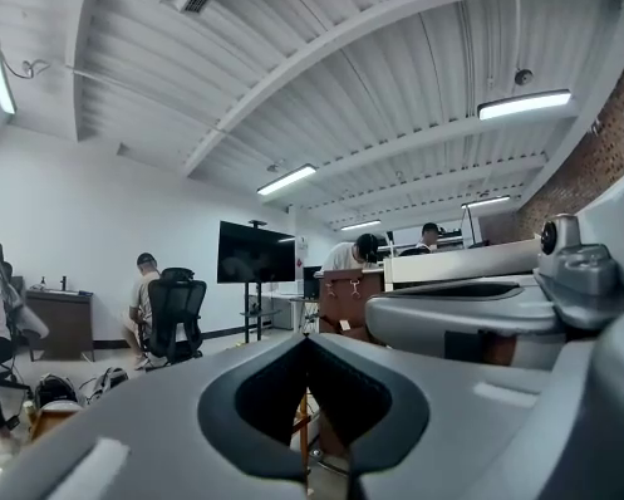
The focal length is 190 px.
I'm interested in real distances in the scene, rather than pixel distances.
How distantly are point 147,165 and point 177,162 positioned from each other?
0.507 meters

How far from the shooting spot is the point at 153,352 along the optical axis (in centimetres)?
115.7

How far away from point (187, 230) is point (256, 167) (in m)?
1.579

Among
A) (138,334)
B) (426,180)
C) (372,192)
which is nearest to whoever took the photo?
(138,334)

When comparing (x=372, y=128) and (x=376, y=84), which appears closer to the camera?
(x=376, y=84)

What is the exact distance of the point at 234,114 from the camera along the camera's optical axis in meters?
1.696

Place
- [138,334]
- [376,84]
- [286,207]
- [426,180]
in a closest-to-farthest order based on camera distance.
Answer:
1. [138,334]
2. [376,84]
3. [426,180]
4. [286,207]

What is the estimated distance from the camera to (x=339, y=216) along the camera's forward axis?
17.388 feet

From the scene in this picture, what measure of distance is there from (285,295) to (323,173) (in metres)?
2.176

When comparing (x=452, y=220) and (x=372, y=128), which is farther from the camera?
(x=452, y=220)

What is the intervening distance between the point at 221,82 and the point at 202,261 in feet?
8.422

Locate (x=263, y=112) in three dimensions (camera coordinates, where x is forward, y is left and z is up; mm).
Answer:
(1889, 567, 1632)

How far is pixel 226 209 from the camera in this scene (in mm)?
3347

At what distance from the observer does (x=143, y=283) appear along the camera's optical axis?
1345 mm

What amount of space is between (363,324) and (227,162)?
3.180 metres

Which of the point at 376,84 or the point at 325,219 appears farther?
the point at 325,219

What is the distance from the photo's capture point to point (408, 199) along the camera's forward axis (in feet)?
14.382

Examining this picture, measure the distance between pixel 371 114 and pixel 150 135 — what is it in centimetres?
297.8

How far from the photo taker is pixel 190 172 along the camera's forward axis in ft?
8.756

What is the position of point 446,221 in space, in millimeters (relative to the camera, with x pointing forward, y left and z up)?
(4336, -3489, 708)

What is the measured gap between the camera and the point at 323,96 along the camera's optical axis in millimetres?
1725

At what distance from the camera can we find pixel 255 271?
2341 millimetres

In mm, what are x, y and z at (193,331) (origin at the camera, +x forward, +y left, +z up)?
(1497, 1081, -761)
